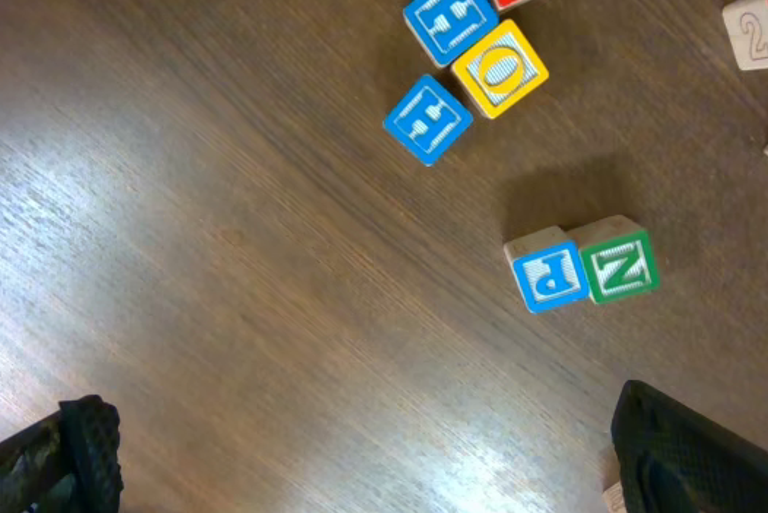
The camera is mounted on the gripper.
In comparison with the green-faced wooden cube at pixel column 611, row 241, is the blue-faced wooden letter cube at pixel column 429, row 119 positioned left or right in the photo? left
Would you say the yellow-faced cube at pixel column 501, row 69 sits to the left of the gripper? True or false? false
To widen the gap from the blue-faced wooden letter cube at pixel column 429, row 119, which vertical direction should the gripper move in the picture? down
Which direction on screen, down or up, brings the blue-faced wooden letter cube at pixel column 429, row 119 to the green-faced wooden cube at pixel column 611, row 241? down
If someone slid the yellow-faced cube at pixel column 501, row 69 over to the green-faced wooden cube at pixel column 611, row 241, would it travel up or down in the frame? down
